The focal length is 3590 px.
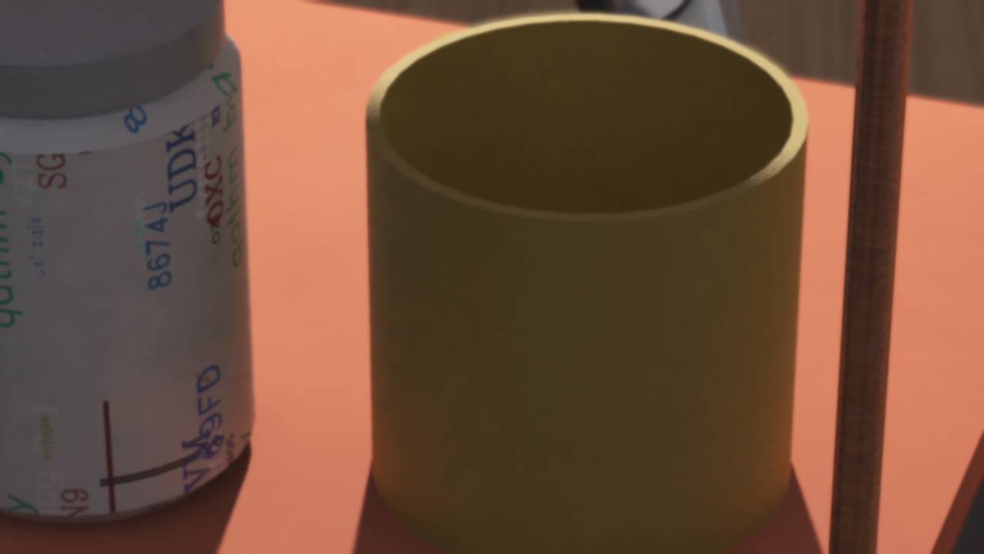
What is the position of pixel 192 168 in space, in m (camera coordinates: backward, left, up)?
(-0.726, 0.061, 0.022)

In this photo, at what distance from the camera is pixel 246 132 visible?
0.912m

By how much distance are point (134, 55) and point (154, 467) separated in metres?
0.095

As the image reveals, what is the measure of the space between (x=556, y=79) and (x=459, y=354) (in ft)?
0.278

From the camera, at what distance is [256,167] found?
35.30 inches

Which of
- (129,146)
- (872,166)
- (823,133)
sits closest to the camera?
(872,166)

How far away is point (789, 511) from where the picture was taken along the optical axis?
2.512 ft

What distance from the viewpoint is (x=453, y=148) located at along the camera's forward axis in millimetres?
780

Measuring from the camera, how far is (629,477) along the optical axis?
0.731m

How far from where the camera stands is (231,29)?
0.963 meters

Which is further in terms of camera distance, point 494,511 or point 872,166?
point 494,511

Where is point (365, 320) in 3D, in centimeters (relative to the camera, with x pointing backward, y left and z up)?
(-83.3, 2.9, -1.0)

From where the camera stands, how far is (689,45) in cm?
77.1

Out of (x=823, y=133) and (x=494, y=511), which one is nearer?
(x=494, y=511)

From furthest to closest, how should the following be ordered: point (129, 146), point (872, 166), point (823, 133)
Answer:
point (823, 133) > point (129, 146) > point (872, 166)

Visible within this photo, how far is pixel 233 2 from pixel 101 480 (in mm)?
256

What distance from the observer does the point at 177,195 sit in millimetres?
726

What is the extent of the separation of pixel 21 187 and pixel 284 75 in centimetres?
23.2

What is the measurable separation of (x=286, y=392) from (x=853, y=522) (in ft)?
0.617

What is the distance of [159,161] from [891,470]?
0.580 feet

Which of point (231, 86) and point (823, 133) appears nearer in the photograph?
point (231, 86)

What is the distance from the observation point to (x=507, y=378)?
2.367ft

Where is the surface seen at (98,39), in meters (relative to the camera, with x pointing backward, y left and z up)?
(-0.708, 0.078, 0.047)
